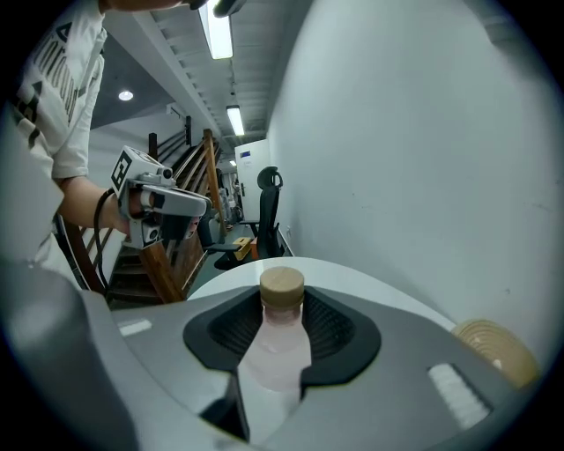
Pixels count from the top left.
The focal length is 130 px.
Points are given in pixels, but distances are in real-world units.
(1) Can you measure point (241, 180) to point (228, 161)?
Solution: 1350 millimetres.
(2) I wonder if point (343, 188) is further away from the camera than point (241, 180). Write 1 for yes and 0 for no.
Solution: 0
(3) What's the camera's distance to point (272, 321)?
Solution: 90 millimetres.
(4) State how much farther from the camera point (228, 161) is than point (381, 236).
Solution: 3598 millimetres.
